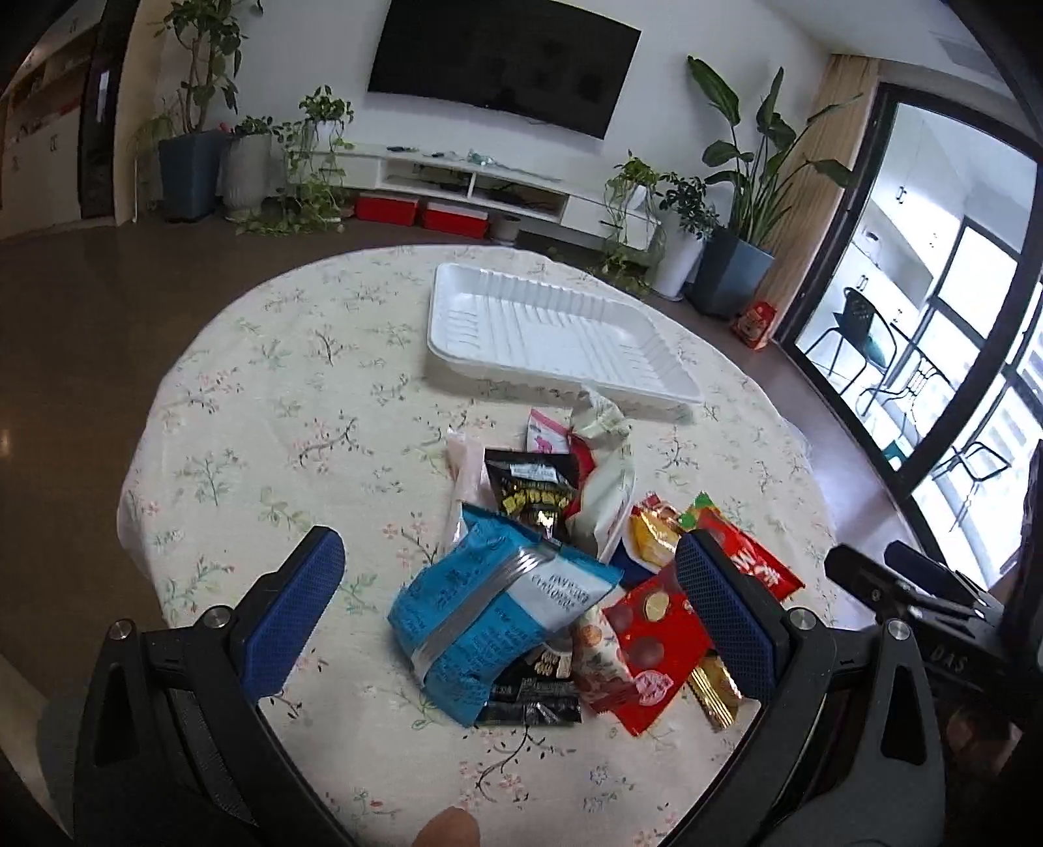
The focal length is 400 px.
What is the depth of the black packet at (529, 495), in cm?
21.2
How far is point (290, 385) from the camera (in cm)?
27.2
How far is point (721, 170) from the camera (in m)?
1.888
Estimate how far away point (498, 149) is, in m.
1.895
